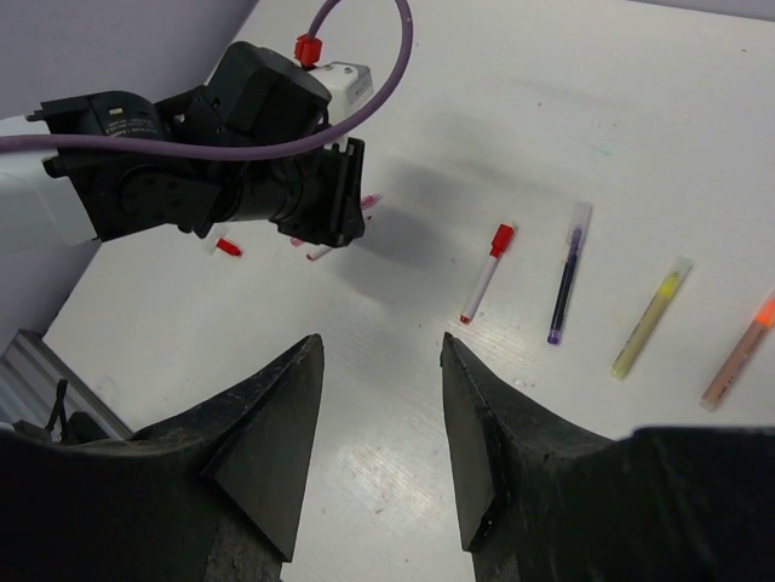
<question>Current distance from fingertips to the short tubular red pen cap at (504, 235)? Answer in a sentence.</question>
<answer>The separation between the fingertips and the short tubular red pen cap at (504, 235) measures 34.6 cm.</answer>
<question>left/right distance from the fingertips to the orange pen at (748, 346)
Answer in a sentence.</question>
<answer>The left/right displacement of the orange pen at (748, 346) relative to the tool tip is 28.6 cm right.</answer>
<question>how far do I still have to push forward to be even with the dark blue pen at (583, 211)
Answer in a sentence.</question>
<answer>The fingertips would draw even with the dark blue pen at (583, 211) after a forward move of 27.2 cm.</answer>
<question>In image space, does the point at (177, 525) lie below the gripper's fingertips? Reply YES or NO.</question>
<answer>YES.</answer>
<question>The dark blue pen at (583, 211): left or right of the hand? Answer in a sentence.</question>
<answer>To center on the dark blue pen at (583, 211), the arm must translate right.</answer>
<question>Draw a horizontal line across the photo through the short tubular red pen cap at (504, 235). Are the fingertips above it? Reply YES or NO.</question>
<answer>NO.</answer>
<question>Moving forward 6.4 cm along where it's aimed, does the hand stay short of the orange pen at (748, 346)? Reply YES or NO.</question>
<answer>YES.</answer>
